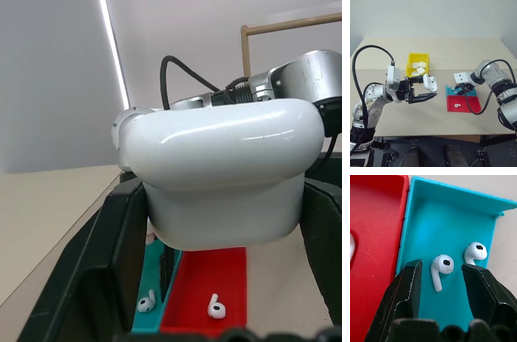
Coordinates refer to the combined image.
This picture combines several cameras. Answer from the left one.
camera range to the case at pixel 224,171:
7.6 centimetres
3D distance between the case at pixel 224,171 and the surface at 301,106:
2.8 centimetres
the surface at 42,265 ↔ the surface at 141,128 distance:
42.0 centimetres
